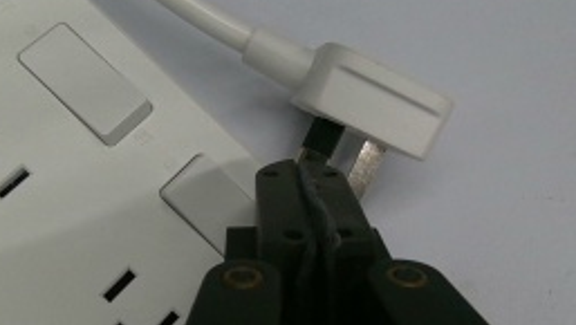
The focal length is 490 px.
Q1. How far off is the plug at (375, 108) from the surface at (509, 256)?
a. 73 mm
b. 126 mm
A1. a

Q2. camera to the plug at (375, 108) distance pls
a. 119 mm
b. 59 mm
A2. a

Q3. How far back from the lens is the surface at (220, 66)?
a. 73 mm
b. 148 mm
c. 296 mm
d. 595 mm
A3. b

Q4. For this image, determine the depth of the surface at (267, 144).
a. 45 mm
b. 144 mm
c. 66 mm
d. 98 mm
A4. b

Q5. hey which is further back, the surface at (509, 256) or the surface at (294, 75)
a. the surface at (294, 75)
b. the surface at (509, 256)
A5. b

